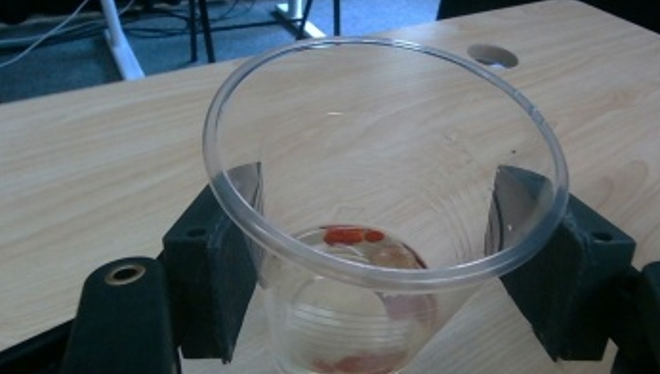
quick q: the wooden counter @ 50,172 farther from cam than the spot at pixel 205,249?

yes

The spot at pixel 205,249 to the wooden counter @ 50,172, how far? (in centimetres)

Around 22.2 cm, point to point.

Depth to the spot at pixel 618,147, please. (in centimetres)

The depth is 30.4 cm.

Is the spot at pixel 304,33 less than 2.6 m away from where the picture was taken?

yes

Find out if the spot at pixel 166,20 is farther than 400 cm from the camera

no

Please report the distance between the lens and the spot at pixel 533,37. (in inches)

The depth is 17.4 in.

